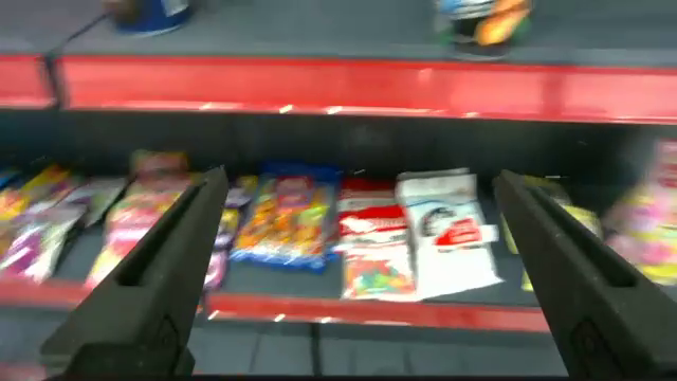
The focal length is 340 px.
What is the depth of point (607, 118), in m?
0.253
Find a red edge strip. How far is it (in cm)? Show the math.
Pixel: (198, 84)
Edge pixels: (367, 115), (368, 61)
Size in pixels = √((368 - 367)² + (115 - 61)²) = 54 px
True size ≈ 3.9 cm
Distance = focal length × true size / size in pixels = 340 × 3.9 / 54 = 24.6 cm
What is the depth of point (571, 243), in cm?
8.8
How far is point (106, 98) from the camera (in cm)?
28.3
